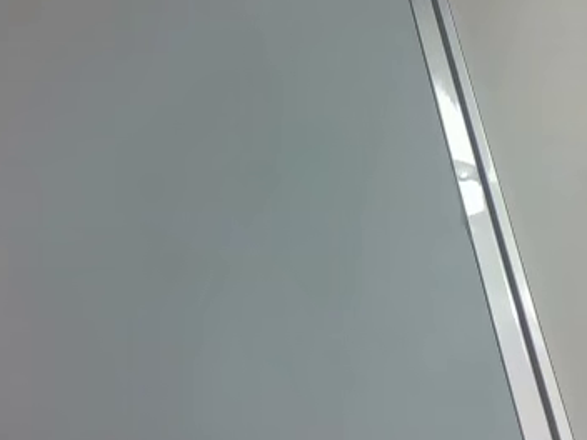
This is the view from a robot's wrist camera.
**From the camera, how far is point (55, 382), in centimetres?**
Around 40.0 centimetres.

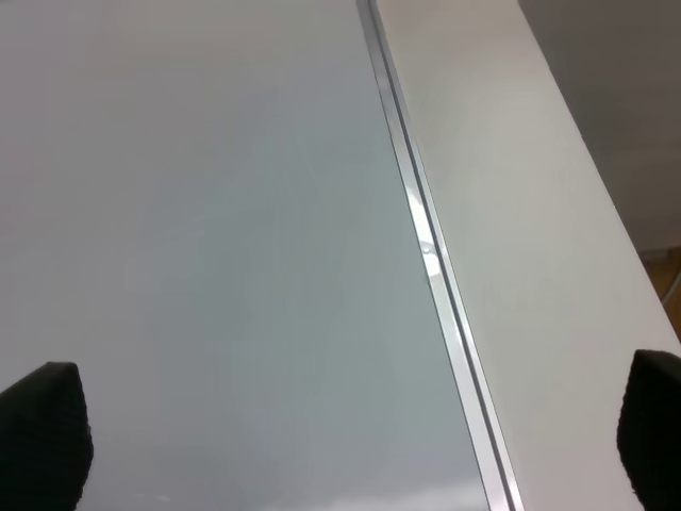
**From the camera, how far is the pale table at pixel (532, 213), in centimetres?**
Around 47.8 centimetres.

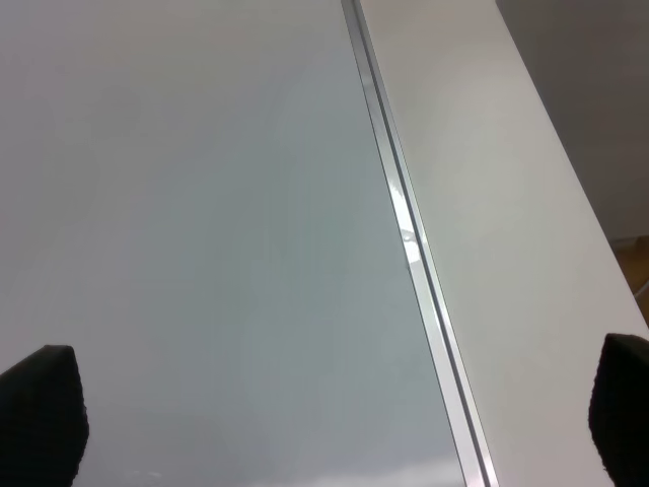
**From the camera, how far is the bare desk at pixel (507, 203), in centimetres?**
Around 47.8 centimetres.

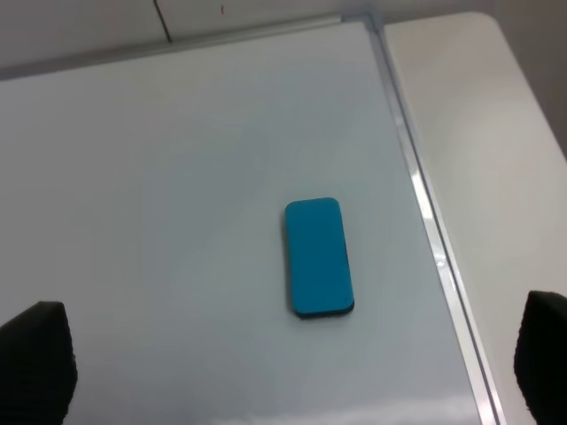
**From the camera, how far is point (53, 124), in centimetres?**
Around 63.7 centimetres.

